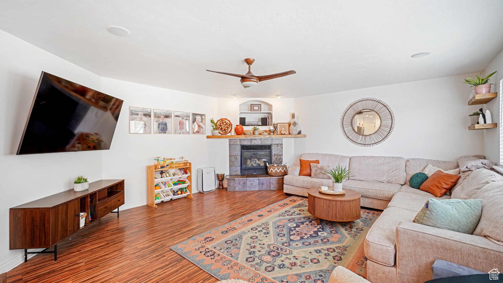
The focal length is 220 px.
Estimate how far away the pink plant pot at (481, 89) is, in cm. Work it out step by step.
Edges: (474, 89), (490, 87)
Actual size ≈ 22.8 cm
Apparent size = √((490 - 474)² + (89 - 87)²) = 16 px
Depth = focal length · actual size / apparent size = 220 · 22.8 / 16 = 313.5 cm
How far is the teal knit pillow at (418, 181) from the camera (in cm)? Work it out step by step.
Edges: (423, 172), (411, 187)
Actual size ≈ 33.2 cm
Apparent size = √((423 - 411)² + (187 - 172)²) = 19 px
Depth = focal length · actual size / apparent size = 220 · 33.2 / 19 = 384.4 cm
